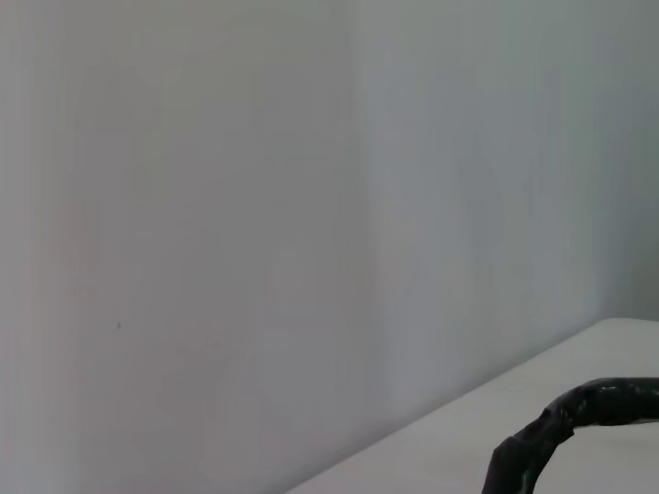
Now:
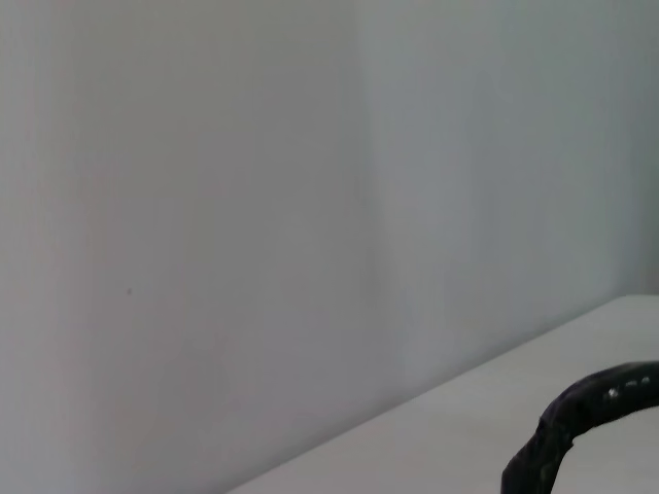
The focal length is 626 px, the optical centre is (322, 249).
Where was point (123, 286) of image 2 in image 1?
[114, 320]
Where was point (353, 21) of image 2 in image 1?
[355, 44]
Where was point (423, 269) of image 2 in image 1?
[417, 295]
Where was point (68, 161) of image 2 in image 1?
[60, 189]
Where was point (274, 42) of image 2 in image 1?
[275, 66]
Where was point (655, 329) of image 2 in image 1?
[641, 357]
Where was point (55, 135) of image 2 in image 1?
[47, 162]
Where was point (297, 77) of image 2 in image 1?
[297, 102]
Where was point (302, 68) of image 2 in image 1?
[303, 92]
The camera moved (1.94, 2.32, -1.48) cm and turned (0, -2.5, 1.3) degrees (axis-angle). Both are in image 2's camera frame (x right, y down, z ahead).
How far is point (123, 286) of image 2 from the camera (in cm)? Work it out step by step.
Same point in image 1: (114, 320)
Lens distortion: small
Corrected for the turn = (114, 320) rotated by (0, 2.5, -1.3) degrees = (146, 323)
Disparity in y = 323 - 286 = 37 px
Pixels from centre = 323 - 249 = 74 px
Depth = (focal length * move down - pixels from centre * move ahead) / disparity = (626 * 2.32 - 74 * (-1.48)) / 37 = (1452.32 - (-109.52)) / 37 = 1561.84 / 37 = 42.2 cm
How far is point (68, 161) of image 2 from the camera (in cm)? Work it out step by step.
Same point in image 1: (60, 189)
Lens distortion: small
Corrected for the turn = (60, 189) rotated by (0, 2.5, -1.3) degrees = (90, 196)
Disparity in y = 196 - 161 = 35 px
Pixels from centre = 196 - 249 = -53 px
Depth = (focal length * move down - pixels from centre * move ahead) / disparity = (626 * 2.32 - (-53) * (-1.48)) / 35 = (1452.32 - 78.44) / 35 = 1373.88 / 35 = 39.3 cm
